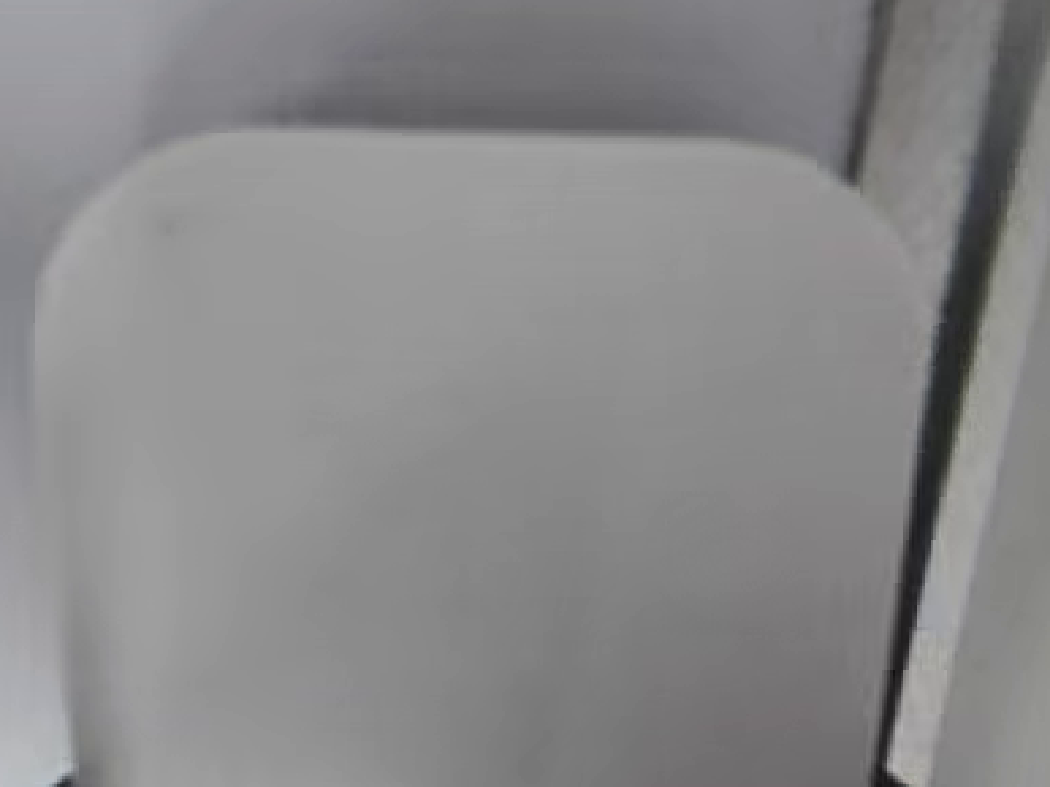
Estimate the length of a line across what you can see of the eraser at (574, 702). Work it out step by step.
True size ≈ 5.7 cm
Edges: (71, 702), (880, 702)
Size in the image = 880 - 71 = 809 px
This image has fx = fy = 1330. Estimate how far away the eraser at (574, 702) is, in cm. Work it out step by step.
Depth = focal length · true size / size in the image = 1330 · 5.7 / 809 = 9.4 cm
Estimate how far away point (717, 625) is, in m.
0.091
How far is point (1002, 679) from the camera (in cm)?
15.0
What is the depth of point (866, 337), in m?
0.088
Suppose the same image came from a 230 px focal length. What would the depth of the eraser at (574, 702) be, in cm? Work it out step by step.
Depth = focal length · true size / size in the image = 230 · 5.7 / 809 = 1.6 cm
